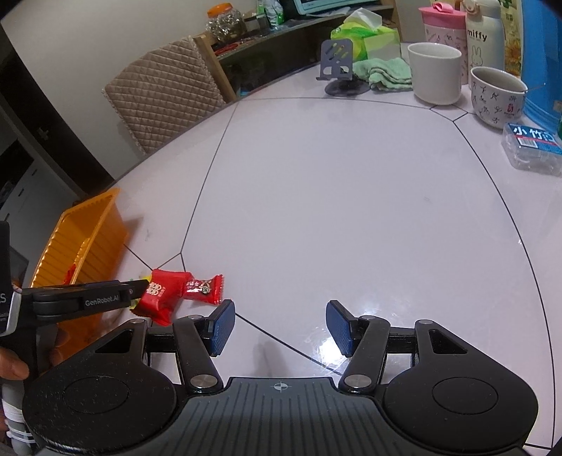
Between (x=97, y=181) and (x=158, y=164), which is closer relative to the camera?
(x=158, y=164)

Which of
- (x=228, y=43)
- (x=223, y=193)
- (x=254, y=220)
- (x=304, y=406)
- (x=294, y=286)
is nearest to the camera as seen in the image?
(x=304, y=406)

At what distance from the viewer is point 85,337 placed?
10.34 inches

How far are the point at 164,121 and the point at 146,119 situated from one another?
79 millimetres

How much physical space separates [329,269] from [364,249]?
0.120 feet

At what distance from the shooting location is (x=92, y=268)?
0.931 feet

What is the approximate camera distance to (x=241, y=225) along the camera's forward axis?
29.2 centimetres

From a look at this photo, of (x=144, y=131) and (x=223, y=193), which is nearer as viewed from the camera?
(x=223, y=193)

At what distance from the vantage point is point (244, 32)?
0.868 metres

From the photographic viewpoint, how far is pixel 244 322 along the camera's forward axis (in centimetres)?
22.4

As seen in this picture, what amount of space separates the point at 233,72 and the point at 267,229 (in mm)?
1194

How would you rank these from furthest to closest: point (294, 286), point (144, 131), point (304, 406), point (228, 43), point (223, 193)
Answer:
point (144, 131)
point (228, 43)
point (223, 193)
point (294, 286)
point (304, 406)

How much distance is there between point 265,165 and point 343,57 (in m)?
0.236

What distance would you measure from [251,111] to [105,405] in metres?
0.512

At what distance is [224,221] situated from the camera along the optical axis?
12.02 inches

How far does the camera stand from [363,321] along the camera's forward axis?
9.8 cm

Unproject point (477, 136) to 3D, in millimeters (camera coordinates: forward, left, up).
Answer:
(249, -258, 139)

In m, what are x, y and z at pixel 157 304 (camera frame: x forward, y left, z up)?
(0.231, 0.119, -0.060)

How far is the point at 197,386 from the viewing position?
0.054 metres

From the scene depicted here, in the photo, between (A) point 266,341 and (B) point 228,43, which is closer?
(A) point 266,341

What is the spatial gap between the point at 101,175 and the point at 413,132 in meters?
3.181

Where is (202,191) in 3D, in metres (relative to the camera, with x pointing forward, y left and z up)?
(0.356, 0.110, 0.072)

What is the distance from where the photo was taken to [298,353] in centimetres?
19.4
